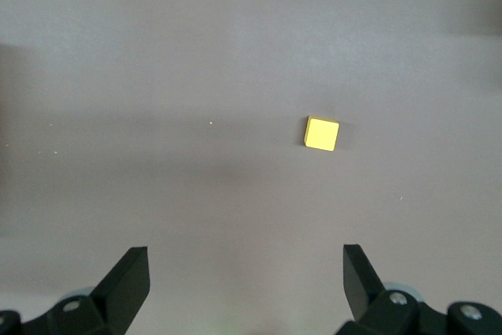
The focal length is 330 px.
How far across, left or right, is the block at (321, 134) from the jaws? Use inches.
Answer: Right 4.2 in.
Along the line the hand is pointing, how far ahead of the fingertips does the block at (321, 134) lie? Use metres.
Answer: 0.412 m.
